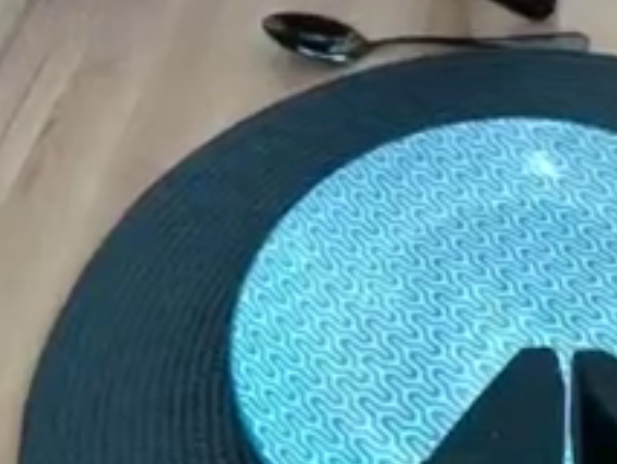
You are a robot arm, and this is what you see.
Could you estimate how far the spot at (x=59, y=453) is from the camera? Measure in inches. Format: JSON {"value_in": 14.9}
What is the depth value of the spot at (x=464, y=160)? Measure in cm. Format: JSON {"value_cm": 41.9}
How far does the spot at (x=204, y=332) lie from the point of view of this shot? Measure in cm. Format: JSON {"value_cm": 40.2}
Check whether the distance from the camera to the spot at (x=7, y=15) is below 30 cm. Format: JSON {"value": false}
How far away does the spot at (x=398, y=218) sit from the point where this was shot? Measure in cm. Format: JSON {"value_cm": 40.5}
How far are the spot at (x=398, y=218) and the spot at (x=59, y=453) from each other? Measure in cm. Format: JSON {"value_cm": 16.1}
